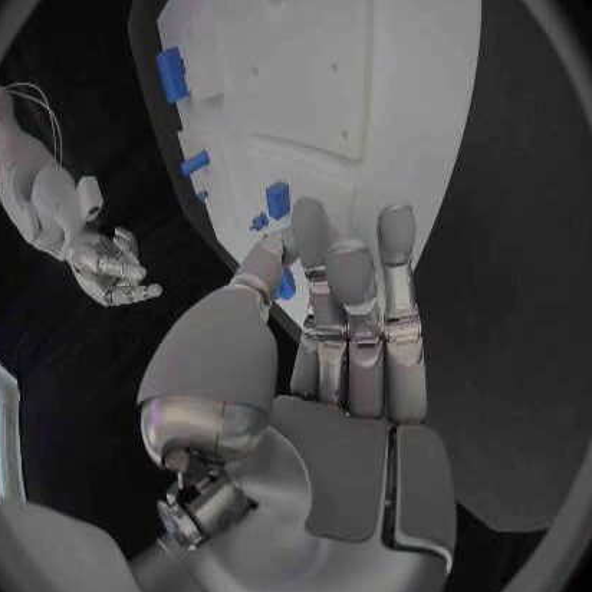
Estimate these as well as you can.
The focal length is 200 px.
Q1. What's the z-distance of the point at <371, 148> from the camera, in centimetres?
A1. Roughly 9.3 cm.

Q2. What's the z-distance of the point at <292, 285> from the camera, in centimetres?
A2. Roughly 24.0 cm.

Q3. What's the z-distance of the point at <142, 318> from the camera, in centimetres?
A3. Roughly 84.7 cm.

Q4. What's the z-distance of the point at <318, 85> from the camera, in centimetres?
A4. Roughly 8.6 cm.

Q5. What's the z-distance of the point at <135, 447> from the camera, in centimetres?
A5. Roughly 51.8 cm.

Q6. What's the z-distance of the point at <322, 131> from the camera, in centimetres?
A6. Roughly 10.4 cm.

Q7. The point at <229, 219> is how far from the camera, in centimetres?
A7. Approximately 29.4 cm.

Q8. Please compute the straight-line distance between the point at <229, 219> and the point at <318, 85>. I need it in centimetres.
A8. Best guess: 23.9 cm.

